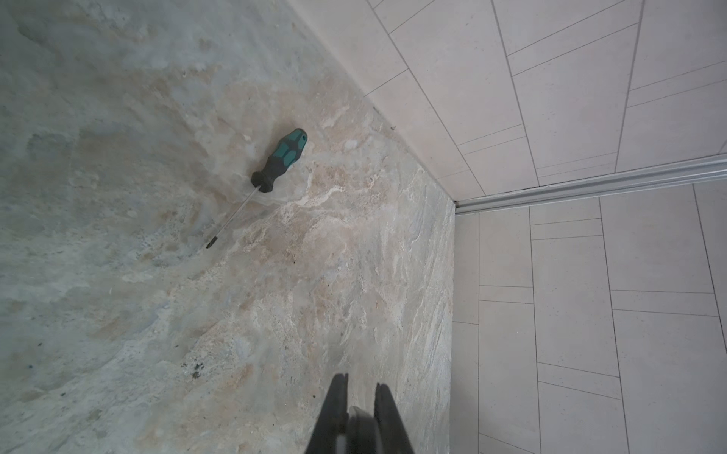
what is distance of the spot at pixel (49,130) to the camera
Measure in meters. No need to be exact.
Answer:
Approximately 0.16 meters.
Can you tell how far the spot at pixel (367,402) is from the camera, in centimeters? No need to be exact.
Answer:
Approximately 38 centimeters.
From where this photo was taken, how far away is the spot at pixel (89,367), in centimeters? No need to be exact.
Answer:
Approximately 17 centimeters.
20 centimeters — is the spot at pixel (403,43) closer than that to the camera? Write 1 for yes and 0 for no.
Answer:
0
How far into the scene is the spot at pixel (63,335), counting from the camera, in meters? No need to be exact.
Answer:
Approximately 0.16 meters.
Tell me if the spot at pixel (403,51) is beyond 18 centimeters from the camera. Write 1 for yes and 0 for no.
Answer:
1
